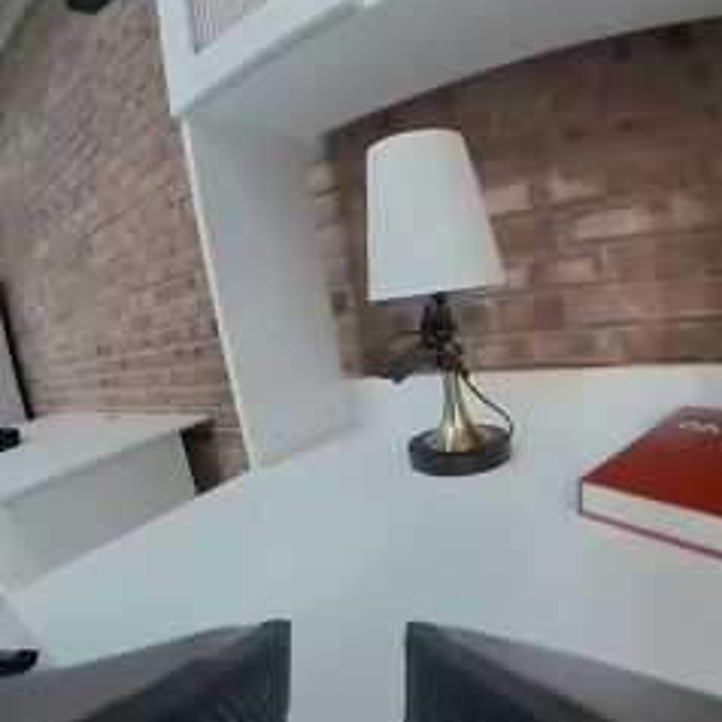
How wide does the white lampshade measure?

~5.0 inches

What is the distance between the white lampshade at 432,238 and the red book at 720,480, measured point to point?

~13.8 inches

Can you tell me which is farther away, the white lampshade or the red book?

the white lampshade

